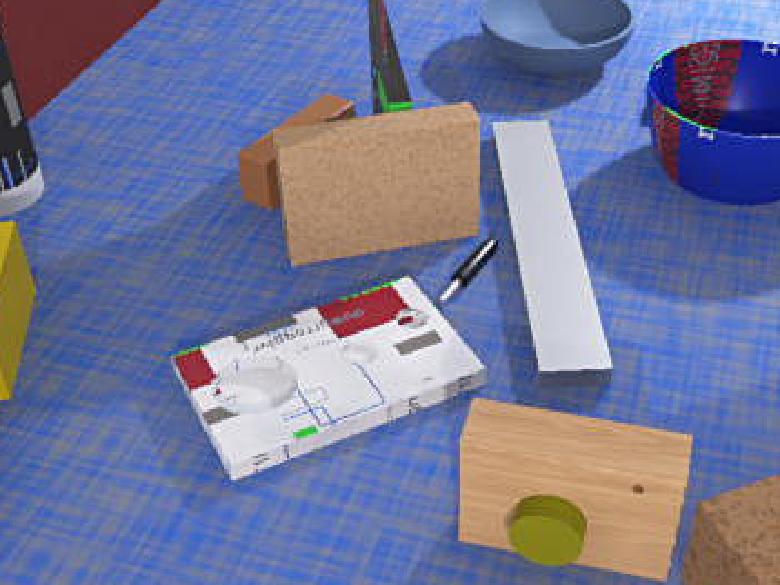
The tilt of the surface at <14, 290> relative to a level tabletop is 90°.
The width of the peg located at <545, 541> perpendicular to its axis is 3 cm.
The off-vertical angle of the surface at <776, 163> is 11°.
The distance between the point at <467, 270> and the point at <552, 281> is 4 cm.
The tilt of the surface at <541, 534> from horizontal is 90°.
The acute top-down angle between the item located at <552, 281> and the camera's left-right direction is 88°.
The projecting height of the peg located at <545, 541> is 1 cm.
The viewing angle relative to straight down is 51°.
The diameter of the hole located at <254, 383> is 4 cm.
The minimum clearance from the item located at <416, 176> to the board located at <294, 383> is 4 cm.
